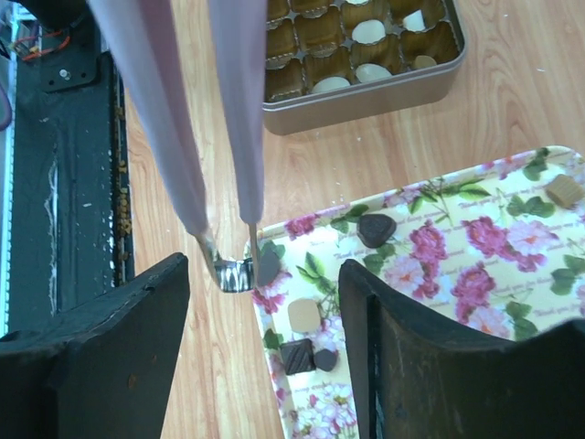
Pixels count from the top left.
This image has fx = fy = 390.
Camera distance of the dark heart near x=375, y=230?
[a] 20.8 centimeters
[b] 34.5 centimeters
[b] 34.5 centimeters
I'd like the distance from the camera to pixel x=420, y=51.
[a] 50.8 centimeters
[b] 35.2 centimeters
[b] 35.2 centimeters
Any idea how far the dark heart near x=375, y=230 is from the flowered tray near x=480, y=238?
[a] 8.8 centimeters
[b] 15.0 centimeters
[c] 25.7 centimeters
[d] 44.0 centimeters
[a] 8.8 centimeters
How far is the dark square near x=298, y=355 from where the picture was taken?
[a] 53.8 centimeters
[b] 32.5 centimeters
[b] 32.5 centimeters
What's the depth of the tan square near x=565, y=189 in this frame?
[a] 20.4 centimeters
[b] 32.1 centimeters
[c] 50.5 centimeters
[d] 13.0 centimeters
[b] 32.1 centimeters
camera to the flowered tray near x=480, y=238 longer than camera to pixel x=34, y=241?
[a] Yes
[b] No
[b] No
